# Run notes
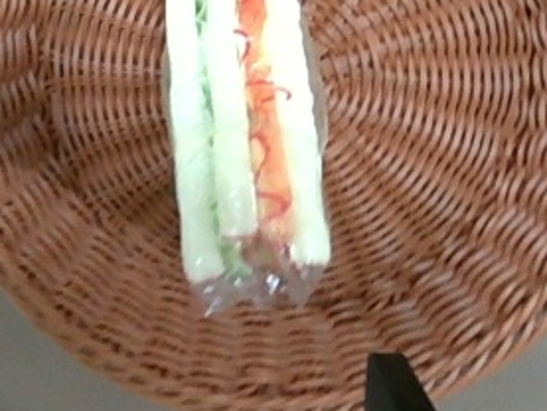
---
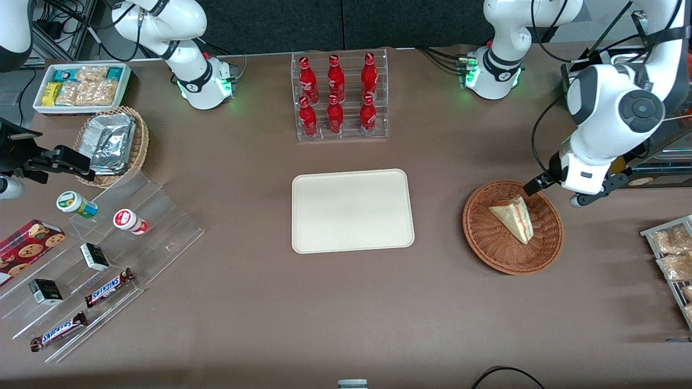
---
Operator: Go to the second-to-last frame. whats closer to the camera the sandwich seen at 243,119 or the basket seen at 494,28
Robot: It's the sandwich.
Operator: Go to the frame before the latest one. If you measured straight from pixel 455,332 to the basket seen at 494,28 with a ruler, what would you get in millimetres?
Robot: It comes to 131 millimeters.
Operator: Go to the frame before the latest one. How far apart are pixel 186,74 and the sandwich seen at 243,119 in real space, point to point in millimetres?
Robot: About 30 millimeters, straight-line.
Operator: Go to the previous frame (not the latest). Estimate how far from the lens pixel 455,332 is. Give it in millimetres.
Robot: Roughly 342 millimeters from the viewpoint.
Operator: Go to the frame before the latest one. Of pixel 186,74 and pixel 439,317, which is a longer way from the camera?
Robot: Pixel 439,317 is more distant.
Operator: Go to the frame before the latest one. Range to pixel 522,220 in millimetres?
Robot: Close to 344 millimeters.
